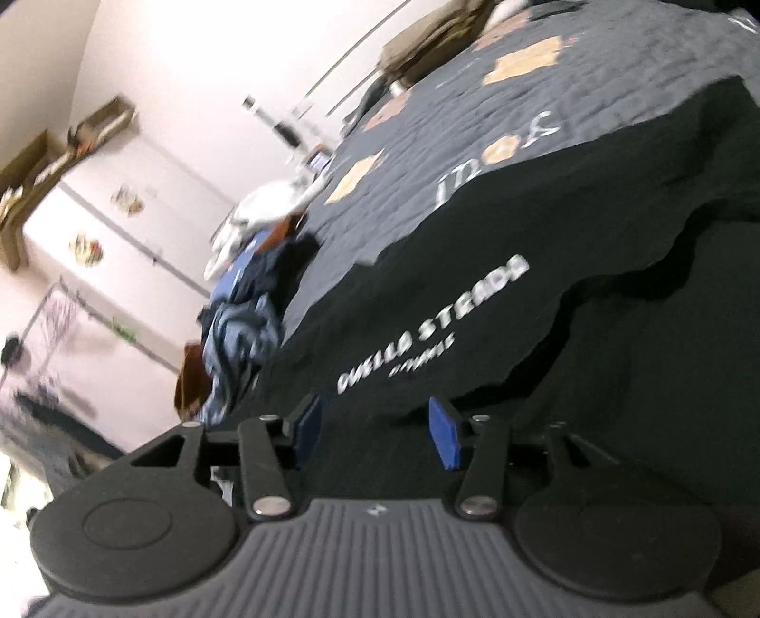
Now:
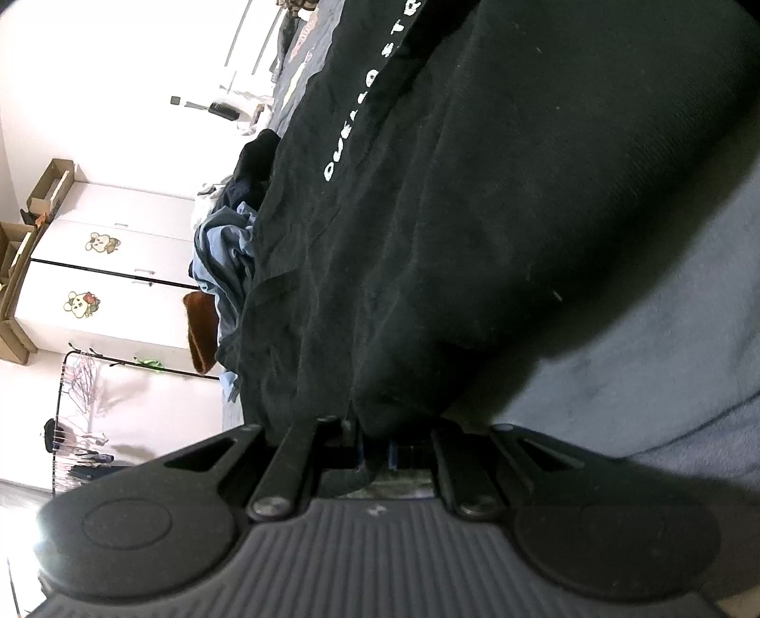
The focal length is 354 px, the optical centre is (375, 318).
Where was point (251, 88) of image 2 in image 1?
[320, 125]
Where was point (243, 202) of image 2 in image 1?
[267, 295]
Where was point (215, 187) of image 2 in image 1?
[248, 222]
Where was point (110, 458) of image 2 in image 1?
[56, 398]
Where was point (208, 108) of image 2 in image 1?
[274, 126]
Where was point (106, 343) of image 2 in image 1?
[92, 292]
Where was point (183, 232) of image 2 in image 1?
[207, 228]
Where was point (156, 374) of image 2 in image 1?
[126, 343]
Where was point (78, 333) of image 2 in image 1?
[72, 274]
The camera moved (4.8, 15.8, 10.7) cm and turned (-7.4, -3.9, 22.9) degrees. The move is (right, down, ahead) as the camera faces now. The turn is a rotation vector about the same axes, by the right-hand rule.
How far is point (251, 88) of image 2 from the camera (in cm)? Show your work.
In image 1: (320, 125)
Lens distortion: too large to triangulate
Estimated depth ≈ 161.7 cm
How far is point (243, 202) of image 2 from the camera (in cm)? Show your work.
In image 1: (267, 295)
Lens distortion: too large to triangulate
Estimated depth ≈ 57.0 cm
